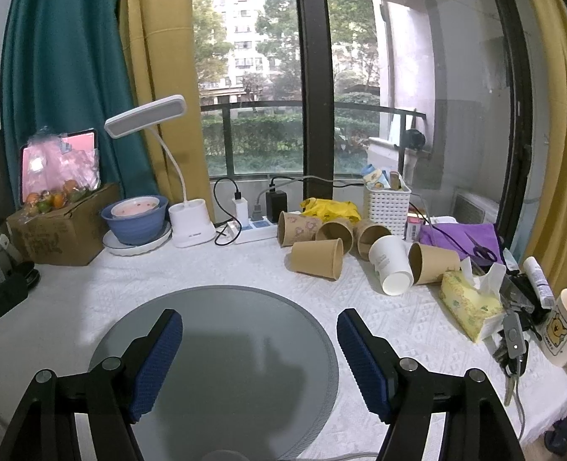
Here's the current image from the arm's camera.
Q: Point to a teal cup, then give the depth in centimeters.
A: I can't find the teal cup in this picture.
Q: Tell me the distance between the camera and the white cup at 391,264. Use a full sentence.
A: The camera sees the white cup at 391,264 at a depth of 37.3 cm.
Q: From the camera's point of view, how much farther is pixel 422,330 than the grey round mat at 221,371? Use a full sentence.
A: Relative to the camera, pixel 422,330 is deeper than the grey round mat at 221,371 by 4.5 cm.
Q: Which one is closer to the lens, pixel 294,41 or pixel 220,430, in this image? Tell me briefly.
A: Depth-wise, of pixel 294,41 and pixel 220,430, the nearer is pixel 220,430.
